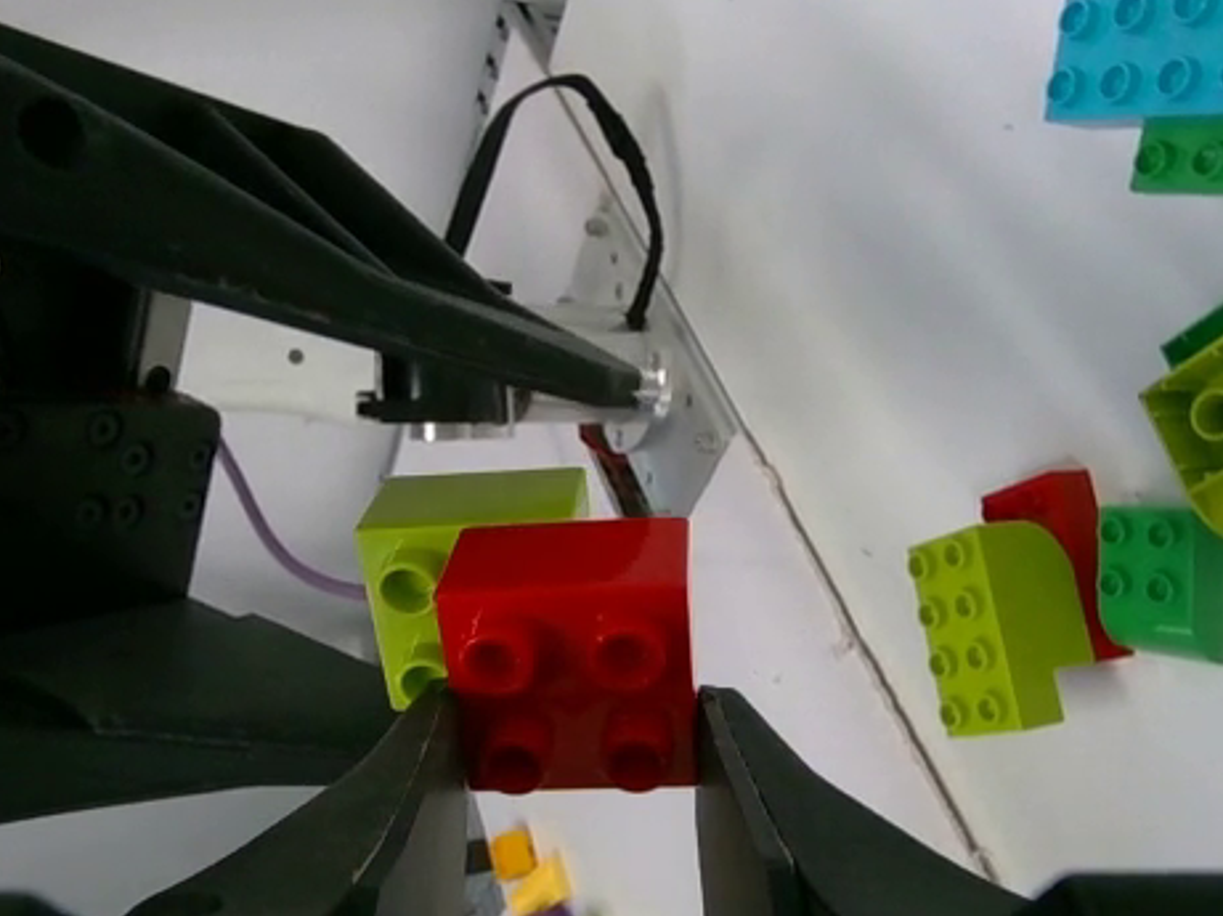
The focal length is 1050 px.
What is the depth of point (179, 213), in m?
0.130
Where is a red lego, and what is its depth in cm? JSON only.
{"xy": [566, 633], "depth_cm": 13.0}
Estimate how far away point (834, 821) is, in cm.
9.2
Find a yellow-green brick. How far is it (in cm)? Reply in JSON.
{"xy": [1001, 619], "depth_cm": 31.4}
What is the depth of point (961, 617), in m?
0.321
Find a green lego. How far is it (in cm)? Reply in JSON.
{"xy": [1165, 572], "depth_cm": 30.2}
